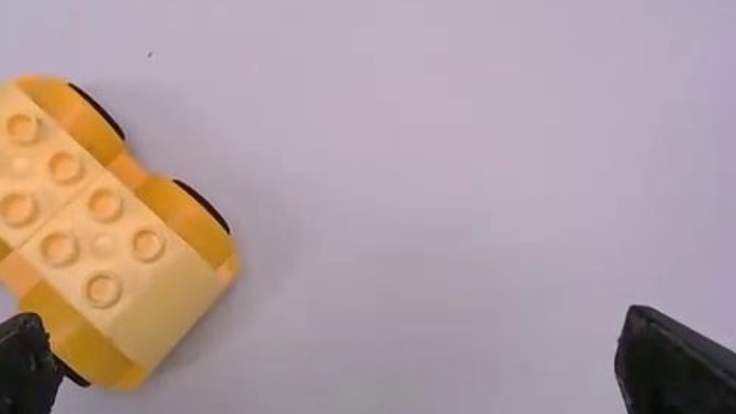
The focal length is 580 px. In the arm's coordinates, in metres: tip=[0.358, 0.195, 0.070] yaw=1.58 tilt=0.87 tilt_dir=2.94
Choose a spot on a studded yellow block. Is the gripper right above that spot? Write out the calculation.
Studded yellow block: at (27, 189)
Going straight down, the gripper lands at: (260, 357)
Error right in the image ≈ -0.070 m
Error up in the image ≈ 0.042 m
Image right, in the arm's axes = (cos(yaw), sin(yaw)) = (cos(1.58), sin(1.58)) = (-0.009, 1.000)
Image up, in the arm's axes = (-sin(yaw), cos(yaw)) = (-1.000, -0.009)
Move = error right × image right + error up × image up = -0.070 × (-0.009, 1.000) + 0.042 × (-1.000, -0.009) = (-0.041, -0.070) m
Goal = tip + move = (0.358, 0.195) + (-0.041, -0.070) = (0.317, 0.125) m
Distance to move = √((-0.041)² + (-0.070)²) = 0.081 m
Lined up (within 0.02 m)? 0.081 ≥ 0.02, so no
